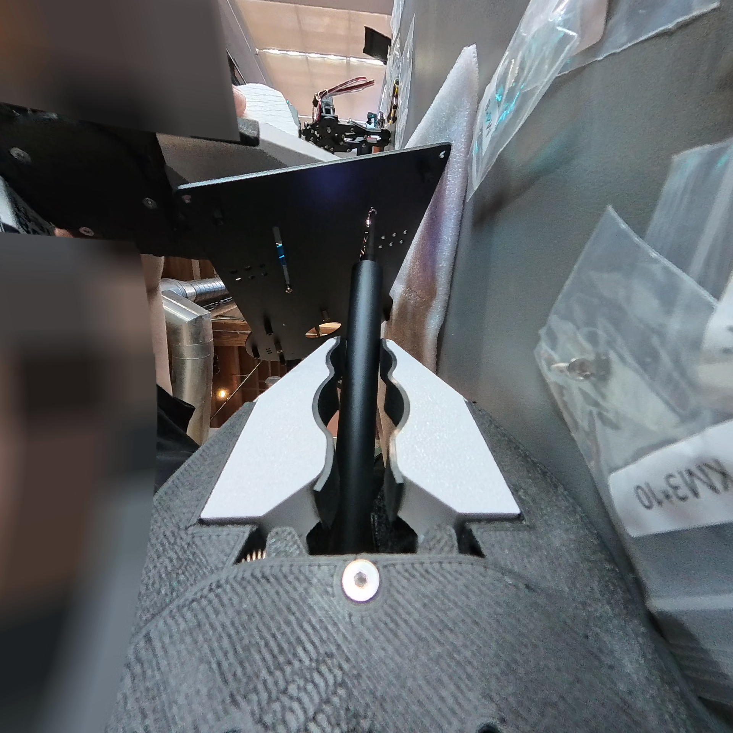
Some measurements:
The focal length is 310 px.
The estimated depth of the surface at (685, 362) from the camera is 0.045 m.
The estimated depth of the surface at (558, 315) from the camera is 0.073 m.
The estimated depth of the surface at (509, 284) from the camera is 0.101 m.
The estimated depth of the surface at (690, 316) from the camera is 0.045 m.
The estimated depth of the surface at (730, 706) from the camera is 0.040 m.
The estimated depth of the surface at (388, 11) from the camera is 3.889 m.
